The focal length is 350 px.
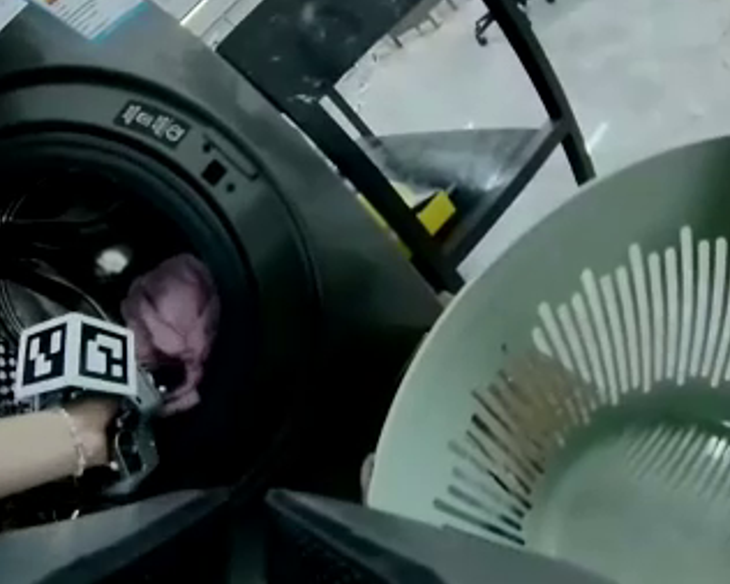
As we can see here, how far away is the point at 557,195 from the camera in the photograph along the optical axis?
1.120 metres

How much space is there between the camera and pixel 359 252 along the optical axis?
372 mm

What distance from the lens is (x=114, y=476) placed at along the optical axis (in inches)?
9.36

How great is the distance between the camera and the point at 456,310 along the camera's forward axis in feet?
0.717

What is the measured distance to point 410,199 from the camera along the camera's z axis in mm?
765

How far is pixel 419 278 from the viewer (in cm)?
43.6

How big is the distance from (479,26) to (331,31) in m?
2.884

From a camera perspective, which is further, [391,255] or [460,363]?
[391,255]

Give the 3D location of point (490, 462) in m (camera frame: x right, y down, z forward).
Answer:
(0.104, 0.131, 0.264)

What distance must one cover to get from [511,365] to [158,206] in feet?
1.024

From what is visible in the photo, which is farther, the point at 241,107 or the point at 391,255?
the point at 391,255

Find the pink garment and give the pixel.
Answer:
[174, 315]

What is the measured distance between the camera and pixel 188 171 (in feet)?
0.859

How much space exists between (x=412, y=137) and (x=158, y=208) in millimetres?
1008

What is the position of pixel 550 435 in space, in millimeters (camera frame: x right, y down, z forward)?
(178, 127, 311)

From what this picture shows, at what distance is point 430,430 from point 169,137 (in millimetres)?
295

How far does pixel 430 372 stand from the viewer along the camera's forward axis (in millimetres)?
210

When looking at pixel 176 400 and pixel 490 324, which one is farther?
pixel 176 400
